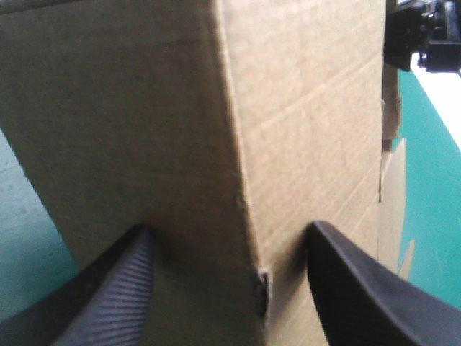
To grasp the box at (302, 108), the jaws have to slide right.
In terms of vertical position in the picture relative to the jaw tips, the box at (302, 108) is further up.
